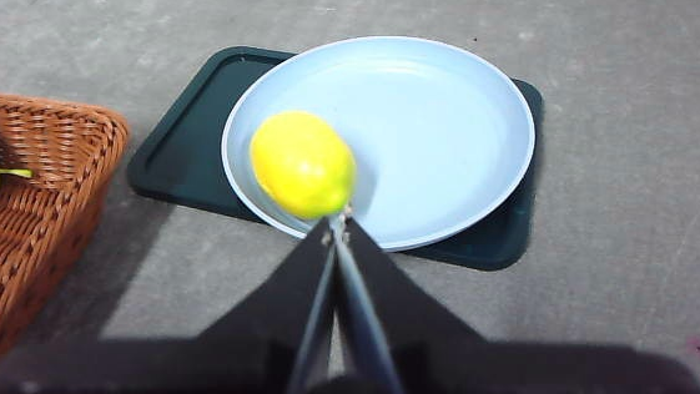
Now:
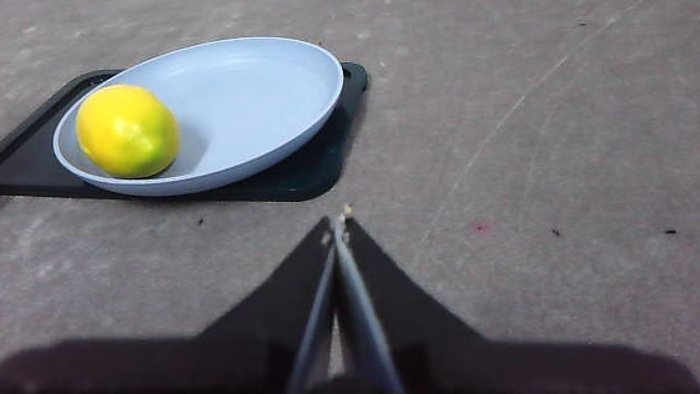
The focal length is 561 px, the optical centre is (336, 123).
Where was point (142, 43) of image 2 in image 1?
[273, 7]
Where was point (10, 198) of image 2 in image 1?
[172, 207]
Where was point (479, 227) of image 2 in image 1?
[699, 347]
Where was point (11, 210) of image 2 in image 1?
[177, 223]
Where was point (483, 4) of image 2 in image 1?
[666, 9]
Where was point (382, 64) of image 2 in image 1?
[554, 83]
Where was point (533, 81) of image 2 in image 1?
out of view
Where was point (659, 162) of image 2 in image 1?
out of view
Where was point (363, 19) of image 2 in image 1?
[522, 10]
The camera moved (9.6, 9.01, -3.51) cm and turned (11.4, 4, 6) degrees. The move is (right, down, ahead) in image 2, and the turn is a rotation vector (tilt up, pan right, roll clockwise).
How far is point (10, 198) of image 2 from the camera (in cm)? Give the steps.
In image 1: (172, 207)
Lens distortion: small
Corrected for the turn = (172, 207) rotated by (-11.4, -4, -6) degrees = (135, 350)
Shift in y = 350 − 198 = 152 px
Pixels from centre = 350 − 123 = 227 px
Depth = (focal length × move down − pixels from centre × move ahead) ÷ shift = (561 × 9.01 − 227 × (-3.51)) ÷ 152 = (5054.61 − (-796.77)) ÷ 152 = 5851.38 ÷ 152 = 38.5 cm
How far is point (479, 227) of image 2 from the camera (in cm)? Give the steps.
In image 1: (699, 347)
Lens distortion: small
Corrected for the turn = (699, 347) rotated by (-11.4, -4, -6) degrees = (706, 434)
Shift in x = 706 − 479 = 227 px
Pixels from centre = 706 − 336 = 370 px
Depth = (focal length × move right − pixels from centre × move ahead) ÷ shift = (561 × 9.6 − 370 × (-3.51)) ÷ 227 = (5385.6 − (-1298.7)) ÷ 227 = 6684.3 ÷ 227 = 29.4 cm
